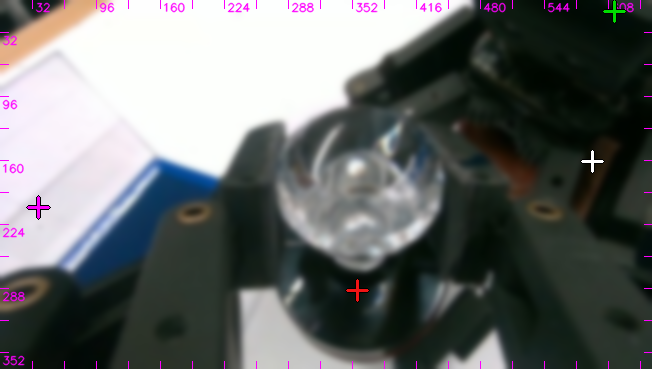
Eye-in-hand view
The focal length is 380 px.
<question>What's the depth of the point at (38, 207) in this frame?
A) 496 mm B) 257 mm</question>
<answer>B</answer>
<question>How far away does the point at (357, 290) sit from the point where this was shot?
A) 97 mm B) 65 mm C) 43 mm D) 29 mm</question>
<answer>A</answer>
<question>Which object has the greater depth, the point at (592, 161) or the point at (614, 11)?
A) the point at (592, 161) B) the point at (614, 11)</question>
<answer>A</answer>
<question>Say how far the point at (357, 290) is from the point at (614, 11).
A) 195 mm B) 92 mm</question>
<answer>B</answer>
